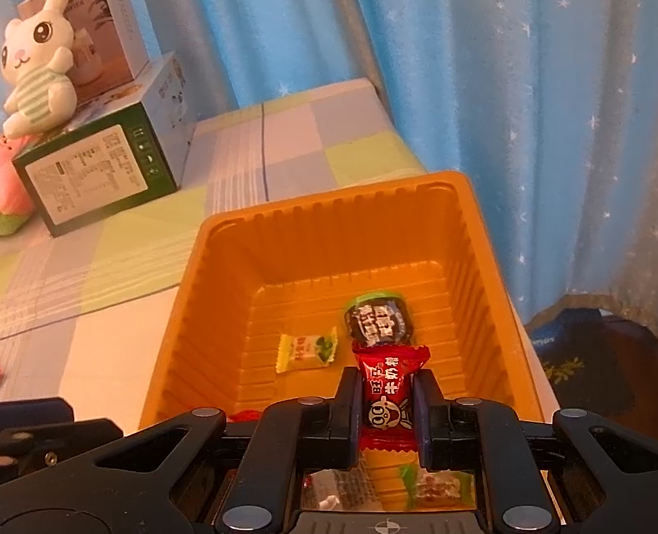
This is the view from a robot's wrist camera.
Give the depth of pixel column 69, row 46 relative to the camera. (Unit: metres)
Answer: I'd estimate 0.501 metres.
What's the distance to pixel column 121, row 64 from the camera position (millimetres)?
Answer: Somewhere near 587 millimetres.
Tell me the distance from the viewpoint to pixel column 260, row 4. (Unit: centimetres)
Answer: Maybe 74.5 centimetres.
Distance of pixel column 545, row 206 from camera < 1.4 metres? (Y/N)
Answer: Y
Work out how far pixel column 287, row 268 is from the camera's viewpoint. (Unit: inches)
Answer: Roughly 15.6 inches from the viewpoint.
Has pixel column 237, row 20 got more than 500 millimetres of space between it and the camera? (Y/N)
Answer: Y
